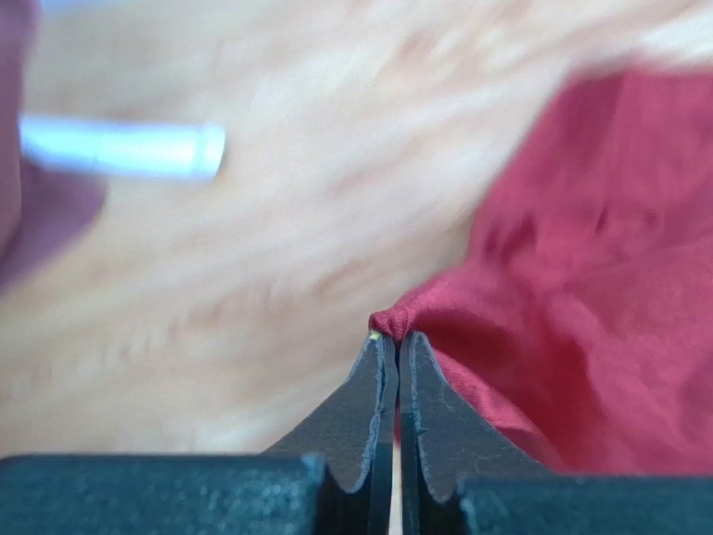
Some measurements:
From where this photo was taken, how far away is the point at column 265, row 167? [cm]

around 52.3 centimeters

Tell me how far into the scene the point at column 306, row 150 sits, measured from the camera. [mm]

around 531 millimeters

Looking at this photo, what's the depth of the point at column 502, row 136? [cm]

around 54.8 centimeters

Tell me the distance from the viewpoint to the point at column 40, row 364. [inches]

around 18.1 inches

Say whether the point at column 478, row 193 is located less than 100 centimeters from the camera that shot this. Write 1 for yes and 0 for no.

1

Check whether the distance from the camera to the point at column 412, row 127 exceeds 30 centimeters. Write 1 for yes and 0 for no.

1

